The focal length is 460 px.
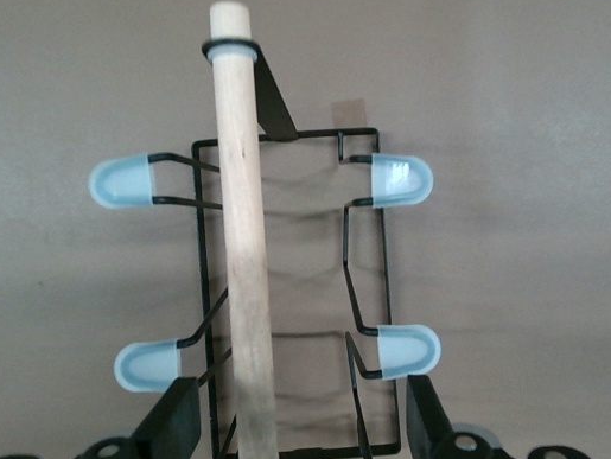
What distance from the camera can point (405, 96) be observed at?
322mm

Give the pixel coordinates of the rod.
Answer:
(243, 274)

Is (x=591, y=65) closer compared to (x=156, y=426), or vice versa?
(x=156, y=426)

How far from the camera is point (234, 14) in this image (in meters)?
0.15

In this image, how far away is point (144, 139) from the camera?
1.103 feet

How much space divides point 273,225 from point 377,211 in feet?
0.25

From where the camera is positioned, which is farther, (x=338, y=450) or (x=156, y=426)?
(x=338, y=450)

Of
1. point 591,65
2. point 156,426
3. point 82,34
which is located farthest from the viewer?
point 82,34

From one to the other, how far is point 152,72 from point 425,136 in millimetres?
202

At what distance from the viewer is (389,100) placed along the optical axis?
1.059 ft

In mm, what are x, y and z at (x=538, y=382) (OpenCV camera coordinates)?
(165, 109, 317)

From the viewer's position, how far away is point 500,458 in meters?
0.11

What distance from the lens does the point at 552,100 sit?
12.37 inches

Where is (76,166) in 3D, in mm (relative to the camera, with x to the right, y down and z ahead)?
(-165, -46, 340)

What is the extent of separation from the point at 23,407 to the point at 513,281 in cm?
36.4

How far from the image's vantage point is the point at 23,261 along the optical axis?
34.4 cm

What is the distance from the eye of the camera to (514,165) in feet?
1.04

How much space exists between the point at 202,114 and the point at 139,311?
149 mm
